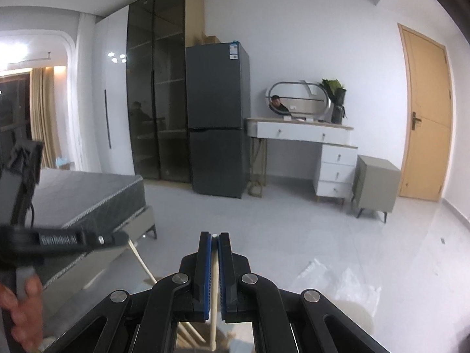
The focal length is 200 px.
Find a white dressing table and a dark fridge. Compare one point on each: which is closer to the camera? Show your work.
White dressing table: at (307, 133), depth ≈ 148.4 cm
Dark fridge: at (216, 120), depth ≈ 163.8 cm
Compare the depths: 148.4 < 163.8
Closer: white dressing table
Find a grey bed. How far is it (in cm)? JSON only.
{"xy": [86, 201], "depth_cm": 87.4}
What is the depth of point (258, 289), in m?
0.07
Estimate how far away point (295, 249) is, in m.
1.16
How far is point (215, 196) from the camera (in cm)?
193.9
